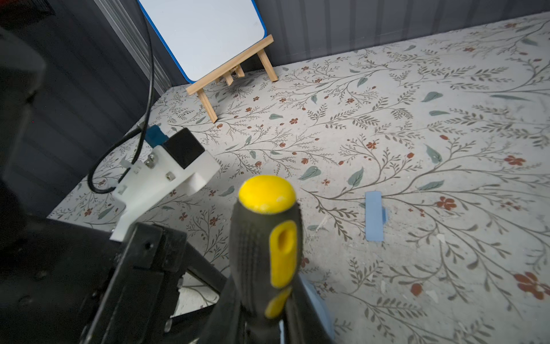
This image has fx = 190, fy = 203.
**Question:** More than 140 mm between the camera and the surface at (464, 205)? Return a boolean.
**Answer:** True

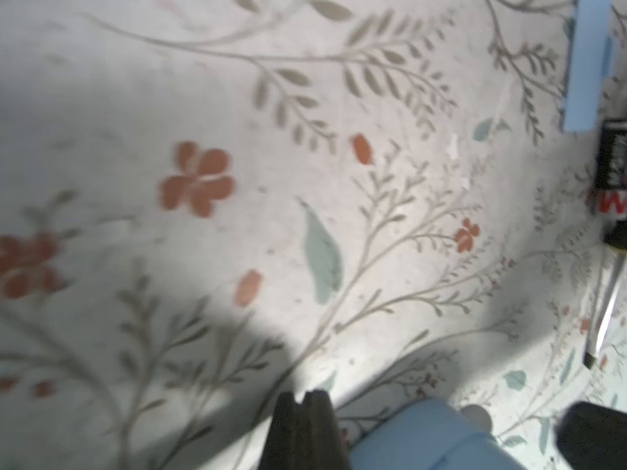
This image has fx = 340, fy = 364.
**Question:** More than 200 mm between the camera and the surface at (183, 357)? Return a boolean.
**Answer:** False

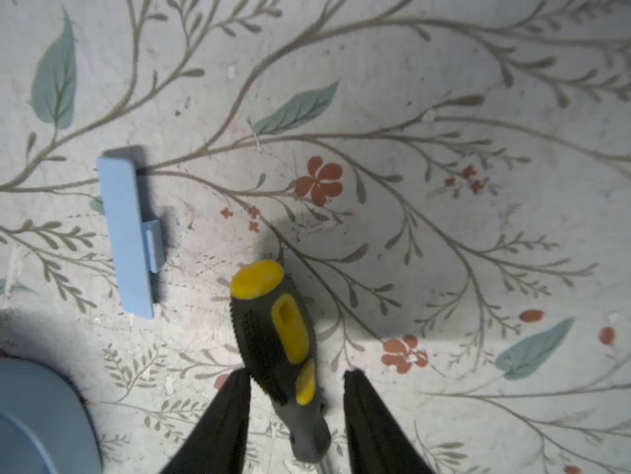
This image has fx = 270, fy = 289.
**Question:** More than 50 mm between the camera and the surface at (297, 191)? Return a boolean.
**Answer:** True

